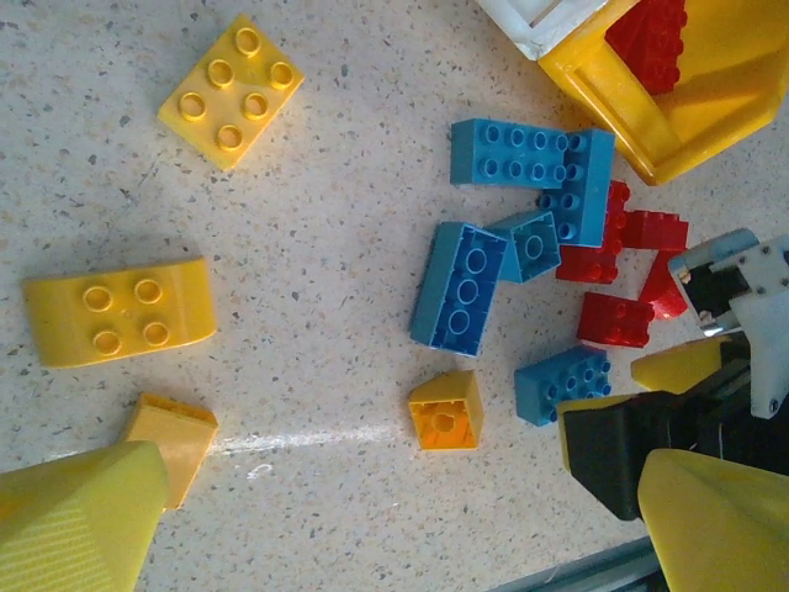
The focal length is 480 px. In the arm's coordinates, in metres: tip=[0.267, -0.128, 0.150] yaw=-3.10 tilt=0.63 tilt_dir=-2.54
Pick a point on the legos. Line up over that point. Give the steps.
Legos: pixel (462, 291)
Where the gripper would land: (238, 332)
Error right in the image ~ 0.111 m
Error up in the image ~ 0.011 m
Image right, in the arm's axes = (cos(yaw), sin(yaw)) = (cos(-3.10), sin(-3.10)) = (-0.999, -0.042)
Image up, in the arm's axes = (-sin(yaw), cos(yaw)) = (0.042, -0.999)
Move = error right * image right + error up * image up = 0.111 * (-0.999, -0.042) + 0.011 * (0.042, -0.999) = (-0.110, -0.016) m
Target = tip + move = (0.267, -0.128) + (-0.110, -0.016) = (0.157, -0.144) m
Length of the move = sqrt((-0.110)**2 + (-0.016)**2) = 0.111 m
Lined up before moving (within 0.02 m)? 0.111 >= 0.02, so no
